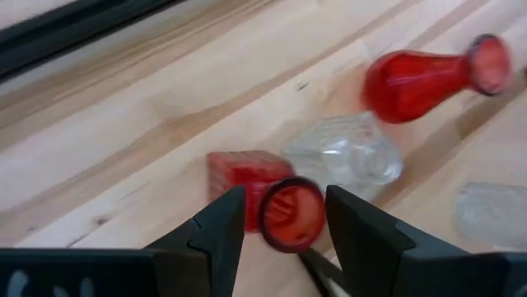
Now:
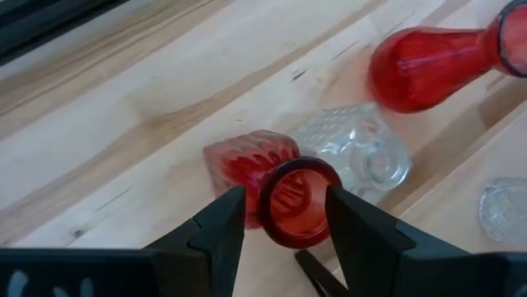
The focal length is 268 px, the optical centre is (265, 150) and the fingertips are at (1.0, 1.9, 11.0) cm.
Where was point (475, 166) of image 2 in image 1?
[452, 171]
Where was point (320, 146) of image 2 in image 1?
[322, 148]
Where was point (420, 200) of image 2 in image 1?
[406, 199]
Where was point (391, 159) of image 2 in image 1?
[385, 159]
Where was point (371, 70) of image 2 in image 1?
[366, 84]
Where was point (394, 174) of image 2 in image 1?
[388, 172]
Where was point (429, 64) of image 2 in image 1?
[414, 82]
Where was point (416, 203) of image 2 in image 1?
[403, 201]
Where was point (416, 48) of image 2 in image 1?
[403, 68]
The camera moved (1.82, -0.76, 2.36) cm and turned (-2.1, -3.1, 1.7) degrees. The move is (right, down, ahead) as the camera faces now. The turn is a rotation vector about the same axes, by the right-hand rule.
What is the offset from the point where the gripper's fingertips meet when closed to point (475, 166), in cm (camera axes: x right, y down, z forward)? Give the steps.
Match in image 1: (452, 171)
Lens distortion: small
Without the rotation = (452, 171) rotated by (2.1, 3.1, -1.7) degrees = (474, 156)
Parallax in y = 156 - 166 = -10 px
Pixels from centre = 156 - 150 = 6 px
Depth = (focal length * move down - pixels from centre * move ahead) / parallax = (268 * (-0.76) - 6 * 2.36) / (-10) = (-203.68 - 14.16) / (-10) = -217.84 / (-10) = 21.8 cm
Right of the camera ≈ 17.4 cm
Down from the camera ≈ 1.3 cm
From the fingertips = (right, down, depth) - fingertips = (17.4, 1.3, 21.8) - (1.0, 1.9, 11.0) = (16.4, -0.6, 10.8) cm
Between the fingers? no
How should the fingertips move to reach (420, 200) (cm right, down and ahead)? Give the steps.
Match in image 1: (406, 199)
Lens distortion: small, but the shift is too small to rely on once the turn is undone
Depth ≈ 20.6 cm
Right of the camera ≈ 12.1 cm
Down from the camera ≈ 3.9 cm
From the fingertips = (right, down, depth) - fingertips = (12.1, 3.9, 20.6) - (1.0, 1.9, 11.0) = (11.1, 2.0, 9.6) cm
Between the fingers? no
